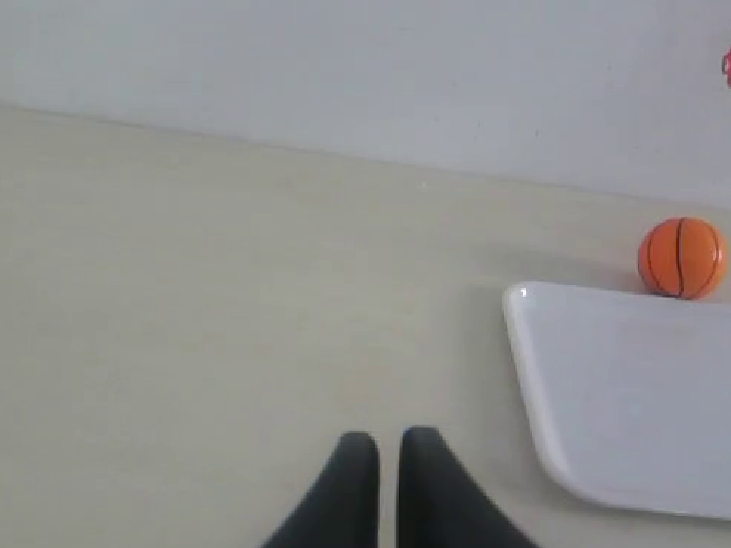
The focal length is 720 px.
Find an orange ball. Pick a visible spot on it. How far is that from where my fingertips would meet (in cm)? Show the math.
Where the fingertips would meet: pixel (398, 515), depth ≈ 12.0 cm
Orange ball: pixel (681, 257), depth ≈ 50.5 cm
Forward = object depth - fingertip depth = 50.5 - 12.0 = 38.5 cm
Right of the fingertips ≈ 20.1 cm
Down from the fingertips ≈ -7.6 cm
Straight-line distance = sqrt(forward^2 + right^2 + down^2) = sqrt(38.5^2 + 20.1^2 + (-7.6)^2) = 44.1 cm
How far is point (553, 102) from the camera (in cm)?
62.9
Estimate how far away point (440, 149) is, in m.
0.657
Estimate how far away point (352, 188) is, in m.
0.614
